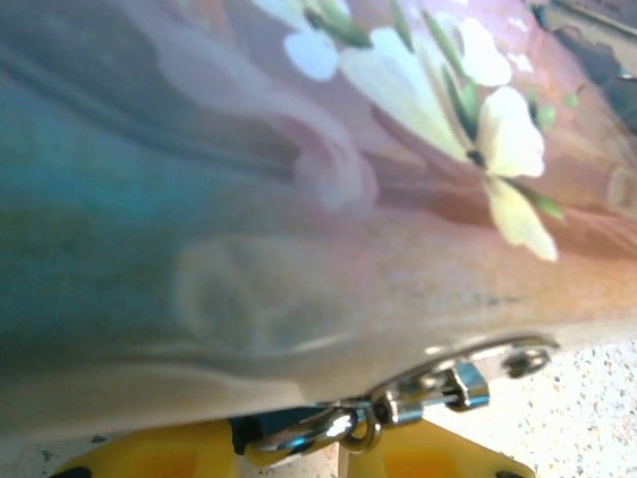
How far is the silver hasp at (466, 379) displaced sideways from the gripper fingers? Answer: 25 mm to the right
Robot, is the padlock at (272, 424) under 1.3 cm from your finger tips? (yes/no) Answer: no
